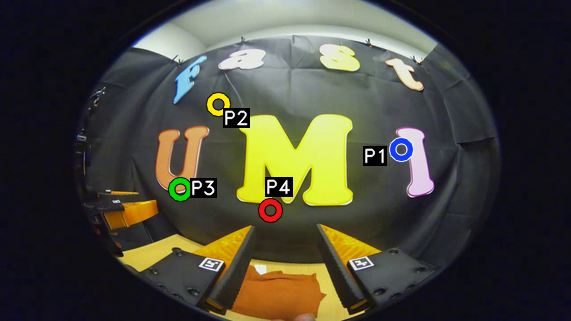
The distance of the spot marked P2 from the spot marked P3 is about 15.7 inches.
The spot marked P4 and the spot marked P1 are 19.6 inches apart.
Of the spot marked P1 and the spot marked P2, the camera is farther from the spot marked P2.
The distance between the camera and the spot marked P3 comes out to 16.8 inches.
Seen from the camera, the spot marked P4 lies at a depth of 15.7 inches.
